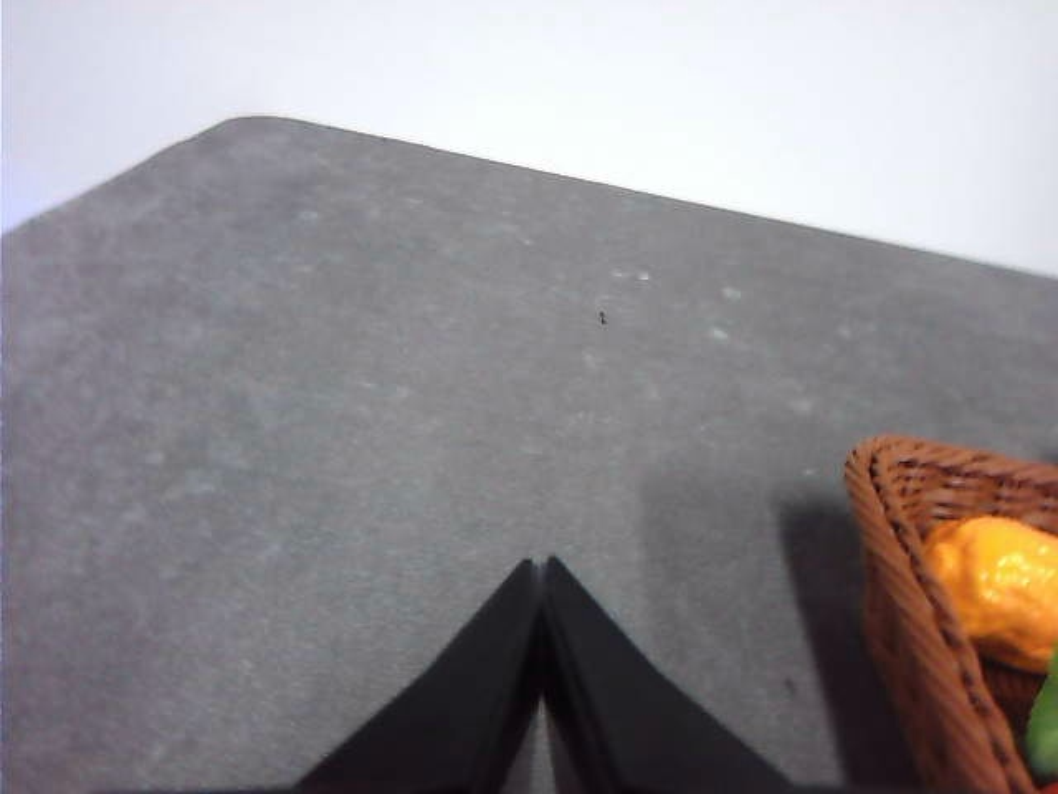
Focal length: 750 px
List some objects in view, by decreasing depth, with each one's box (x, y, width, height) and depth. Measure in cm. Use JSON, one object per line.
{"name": "orange bell pepper", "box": [924, 516, 134, 157], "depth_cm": 25.3}
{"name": "brown wicker basket", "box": [845, 435, 213, 357], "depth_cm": 19.0}

